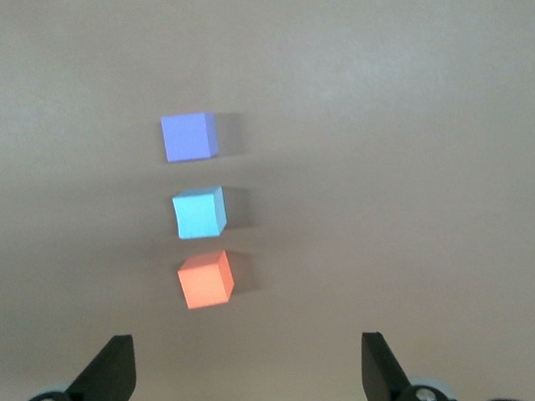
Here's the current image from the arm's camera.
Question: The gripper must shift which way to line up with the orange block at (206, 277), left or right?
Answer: left

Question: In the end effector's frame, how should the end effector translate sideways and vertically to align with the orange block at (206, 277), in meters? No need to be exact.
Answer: left 0.08m, then down 0.10m

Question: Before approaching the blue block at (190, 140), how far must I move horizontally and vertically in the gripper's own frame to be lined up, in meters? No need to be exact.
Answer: left 0.10m, then up 0.10m

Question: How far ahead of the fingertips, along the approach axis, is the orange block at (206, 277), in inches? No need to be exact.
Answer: 15in

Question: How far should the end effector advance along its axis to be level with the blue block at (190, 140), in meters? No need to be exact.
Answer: 0.37m

